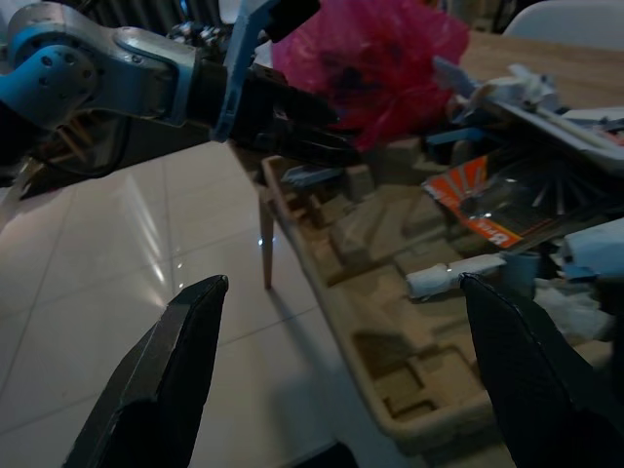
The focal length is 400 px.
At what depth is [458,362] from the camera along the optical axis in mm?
204

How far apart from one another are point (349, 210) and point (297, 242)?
5.2 centimetres

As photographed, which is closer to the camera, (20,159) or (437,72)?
(20,159)

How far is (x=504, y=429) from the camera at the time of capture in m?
0.084

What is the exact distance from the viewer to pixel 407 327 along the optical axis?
0.736 ft

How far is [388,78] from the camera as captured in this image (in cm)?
33.4

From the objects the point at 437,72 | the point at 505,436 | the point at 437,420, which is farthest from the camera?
the point at 437,72

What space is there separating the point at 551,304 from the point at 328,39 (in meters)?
0.260

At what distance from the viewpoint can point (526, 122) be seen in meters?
0.293

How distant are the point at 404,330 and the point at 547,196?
129 millimetres

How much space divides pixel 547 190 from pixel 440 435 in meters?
0.172

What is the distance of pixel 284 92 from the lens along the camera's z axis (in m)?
0.287

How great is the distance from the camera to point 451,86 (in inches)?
13.22

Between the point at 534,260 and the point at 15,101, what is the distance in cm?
30.0

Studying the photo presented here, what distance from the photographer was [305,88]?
0.344 metres

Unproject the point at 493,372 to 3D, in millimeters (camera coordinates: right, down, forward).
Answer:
(41, 33, 88)

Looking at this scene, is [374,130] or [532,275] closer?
[532,275]

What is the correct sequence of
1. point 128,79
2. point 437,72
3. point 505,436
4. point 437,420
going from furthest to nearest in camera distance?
point 437,72 > point 128,79 > point 437,420 > point 505,436

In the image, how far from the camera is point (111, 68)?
23.7 cm

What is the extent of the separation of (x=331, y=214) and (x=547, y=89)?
18.9 centimetres

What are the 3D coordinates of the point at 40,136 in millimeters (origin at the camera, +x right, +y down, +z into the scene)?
(-164, -56, 238)

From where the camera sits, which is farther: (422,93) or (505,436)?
(422,93)

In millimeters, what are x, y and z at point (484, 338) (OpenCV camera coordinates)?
(41, 26, 94)
